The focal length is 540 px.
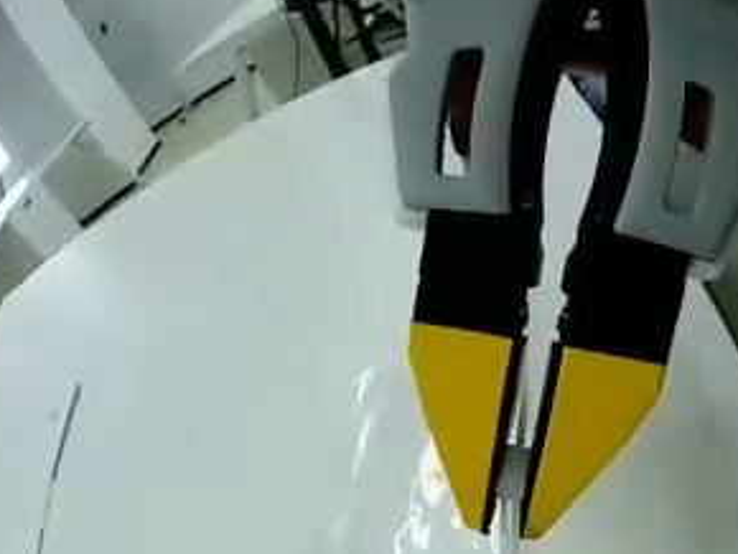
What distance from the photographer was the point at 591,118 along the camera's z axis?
42.7 cm

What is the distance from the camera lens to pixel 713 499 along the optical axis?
0.183 metres

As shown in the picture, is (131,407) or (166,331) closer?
(131,407)

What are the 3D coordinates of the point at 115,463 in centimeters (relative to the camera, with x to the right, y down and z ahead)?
(-22.9, 14.7, 41.3)

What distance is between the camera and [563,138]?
16.51 inches

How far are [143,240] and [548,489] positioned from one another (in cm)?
72.1

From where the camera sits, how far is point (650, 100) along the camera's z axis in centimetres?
9.4

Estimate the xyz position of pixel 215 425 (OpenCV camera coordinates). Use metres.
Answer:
(-0.118, 0.104, 0.378)

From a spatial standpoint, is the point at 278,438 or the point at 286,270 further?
the point at 286,270

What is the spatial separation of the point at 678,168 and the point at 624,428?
59mm

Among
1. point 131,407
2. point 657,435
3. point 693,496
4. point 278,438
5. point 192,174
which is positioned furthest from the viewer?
point 192,174

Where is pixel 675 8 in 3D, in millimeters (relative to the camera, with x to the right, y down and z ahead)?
(56, -57, 86)

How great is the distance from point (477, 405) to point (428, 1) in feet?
0.298

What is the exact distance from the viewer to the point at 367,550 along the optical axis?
9.90 inches

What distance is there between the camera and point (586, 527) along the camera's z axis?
0.206m

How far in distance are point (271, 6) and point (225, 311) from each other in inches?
83.77

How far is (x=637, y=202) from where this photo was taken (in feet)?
0.319

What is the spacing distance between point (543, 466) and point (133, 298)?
0.594 metres

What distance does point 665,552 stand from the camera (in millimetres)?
179

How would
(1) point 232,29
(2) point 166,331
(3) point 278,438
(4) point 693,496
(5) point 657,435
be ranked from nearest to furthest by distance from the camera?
(4) point 693,496
(5) point 657,435
(3) point 278,438
(2) point 166,331
(1) point 232,29

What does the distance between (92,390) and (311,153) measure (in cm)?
35.7

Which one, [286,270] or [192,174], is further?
[192,174]

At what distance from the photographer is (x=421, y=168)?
11.3 centimetres
